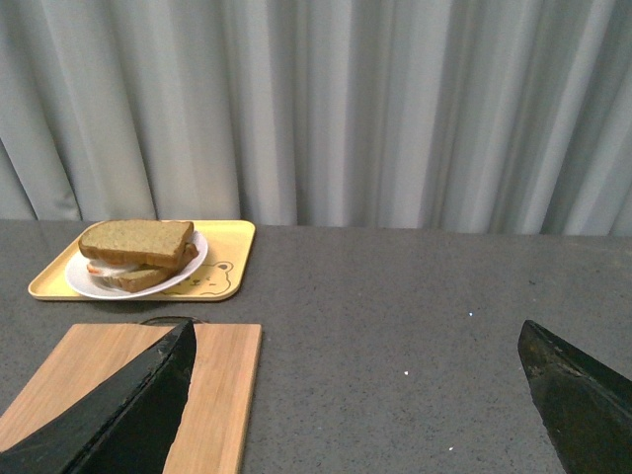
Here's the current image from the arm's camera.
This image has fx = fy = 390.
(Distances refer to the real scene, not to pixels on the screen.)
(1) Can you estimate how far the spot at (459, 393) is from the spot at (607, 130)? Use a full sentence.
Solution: Between the spot at (607, 130) and the spot at (459, 393), the distance is 51.9 cm.
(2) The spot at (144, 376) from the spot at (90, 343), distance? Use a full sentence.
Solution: The distance from the spot at (144, 376) to the spot at (90, 343) is 46.9 cm.
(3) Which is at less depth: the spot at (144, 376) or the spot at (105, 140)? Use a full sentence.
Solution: Between the spot at (144, 376) and the spot at (105, 140), the one more in the foreground is the spot at (144, 376).
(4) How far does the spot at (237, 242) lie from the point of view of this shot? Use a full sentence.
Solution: Relative to the camera, the spot at (237, 242) sits at a depth of 69.1 cm.
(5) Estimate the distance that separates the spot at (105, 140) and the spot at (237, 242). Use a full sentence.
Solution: Taking depth into account, the spot at (105, 140) and the spot at (237, 242) are 28.0 cm apart.
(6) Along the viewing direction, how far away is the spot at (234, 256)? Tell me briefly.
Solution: The depth of the spot at (234, 256) is 65.3 cm.
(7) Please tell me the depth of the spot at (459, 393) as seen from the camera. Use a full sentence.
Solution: Along the camera's viewing axis, the spot at (459, 393) is 41.8 cm out.
